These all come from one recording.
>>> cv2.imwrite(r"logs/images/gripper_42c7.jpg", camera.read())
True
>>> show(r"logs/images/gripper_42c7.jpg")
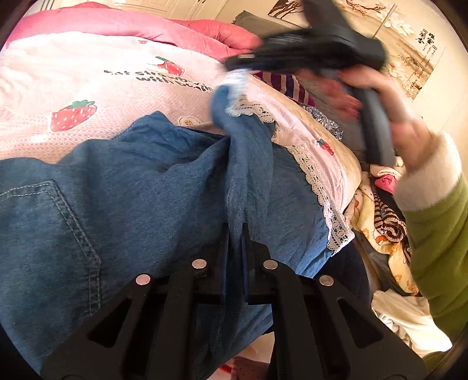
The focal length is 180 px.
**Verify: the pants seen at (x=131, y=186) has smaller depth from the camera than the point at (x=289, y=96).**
yes

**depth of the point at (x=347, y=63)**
about 110 mm

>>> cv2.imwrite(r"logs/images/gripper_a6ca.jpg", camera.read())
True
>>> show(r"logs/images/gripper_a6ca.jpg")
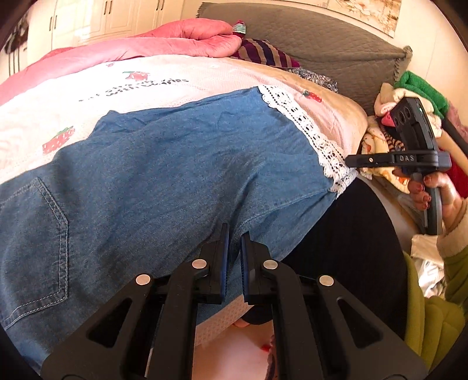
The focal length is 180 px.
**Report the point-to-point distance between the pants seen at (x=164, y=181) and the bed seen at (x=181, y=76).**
about 371 mm

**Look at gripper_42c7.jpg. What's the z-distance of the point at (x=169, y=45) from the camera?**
about 477 mm

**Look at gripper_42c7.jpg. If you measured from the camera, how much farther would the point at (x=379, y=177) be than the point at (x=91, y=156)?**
about 526 mm

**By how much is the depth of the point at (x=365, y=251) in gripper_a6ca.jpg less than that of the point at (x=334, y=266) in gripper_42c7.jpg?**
64 mm

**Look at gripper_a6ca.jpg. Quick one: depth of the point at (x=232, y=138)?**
about 178 mm

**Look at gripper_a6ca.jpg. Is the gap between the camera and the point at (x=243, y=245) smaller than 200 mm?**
yes

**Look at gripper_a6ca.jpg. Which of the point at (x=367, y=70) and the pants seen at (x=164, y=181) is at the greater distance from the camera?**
the point at (x=367, y=70)

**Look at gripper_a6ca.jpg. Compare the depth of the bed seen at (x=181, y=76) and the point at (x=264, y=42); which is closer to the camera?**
the bed seen at (x=181, y=76)

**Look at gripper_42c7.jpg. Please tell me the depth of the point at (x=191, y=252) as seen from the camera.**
about 110 mm

